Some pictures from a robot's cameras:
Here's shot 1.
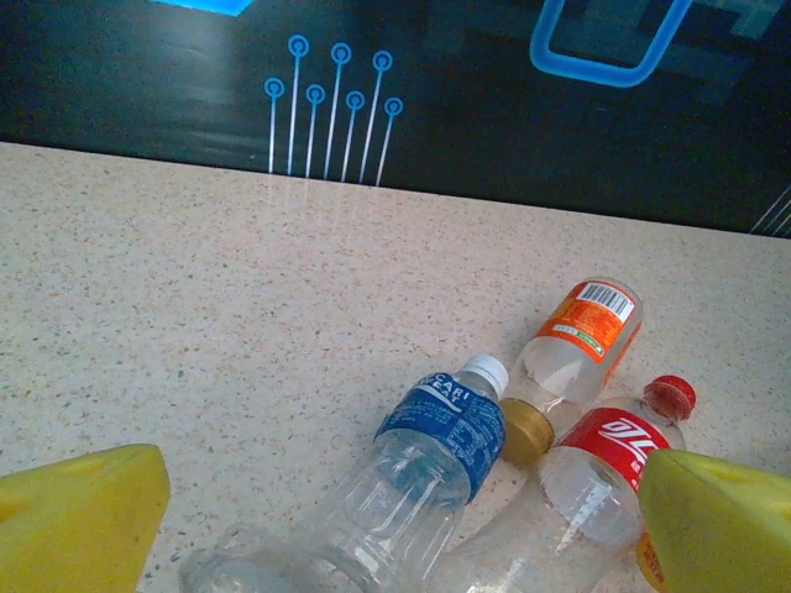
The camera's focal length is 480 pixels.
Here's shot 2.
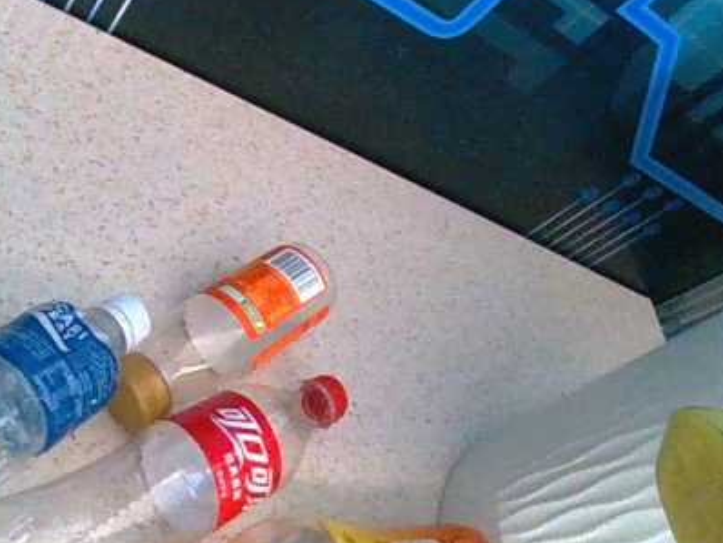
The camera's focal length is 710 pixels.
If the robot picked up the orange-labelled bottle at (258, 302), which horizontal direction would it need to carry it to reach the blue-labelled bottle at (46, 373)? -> left
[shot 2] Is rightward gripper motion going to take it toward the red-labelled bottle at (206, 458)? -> Nope.
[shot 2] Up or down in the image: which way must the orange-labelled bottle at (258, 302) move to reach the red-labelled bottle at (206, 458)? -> down
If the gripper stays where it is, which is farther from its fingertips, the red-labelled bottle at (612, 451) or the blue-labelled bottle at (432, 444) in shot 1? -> red-labelled bottle
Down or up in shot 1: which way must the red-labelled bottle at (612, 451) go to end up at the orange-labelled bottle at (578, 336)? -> up
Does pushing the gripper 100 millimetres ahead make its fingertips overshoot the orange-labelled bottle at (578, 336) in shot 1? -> Nope.
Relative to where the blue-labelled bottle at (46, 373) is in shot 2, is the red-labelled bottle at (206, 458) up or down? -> down
